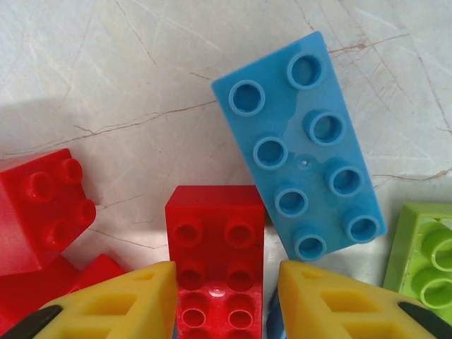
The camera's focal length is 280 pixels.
If a divider is placed between the red lego at pixel <215, 222> and the lime green two-by-four brick at pixel <419, 265>, on which side of it in the image does the lime green two-by-four brick at pixel <419, 265> end up, right or left?
=> right
Which way would a fan aimed from the lime green two-by-four brick at pixel <419, 265> at the red lego at pixel <215, 222> push the air, right or left as seen by the camera?
=> left
